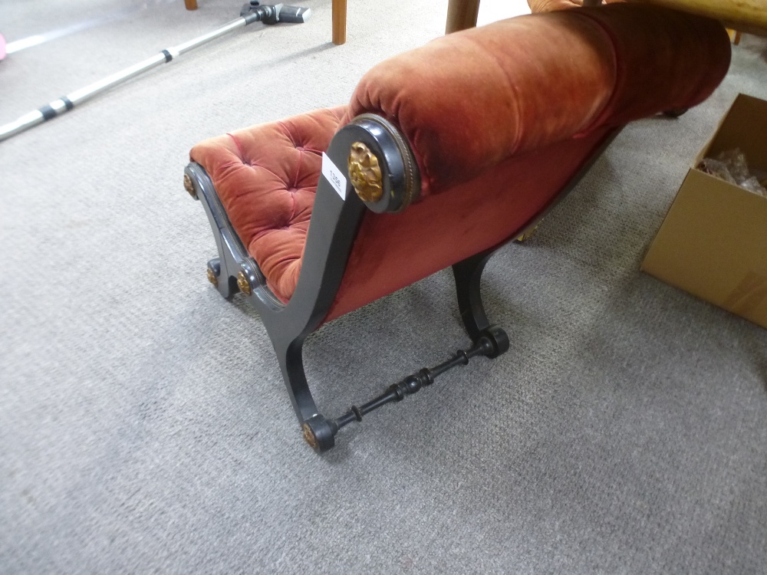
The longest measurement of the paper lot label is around 5.8 centimeters.
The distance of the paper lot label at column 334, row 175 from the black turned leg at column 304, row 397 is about 56.1 centimeters.
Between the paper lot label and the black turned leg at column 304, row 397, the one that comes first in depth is the paper lot label.
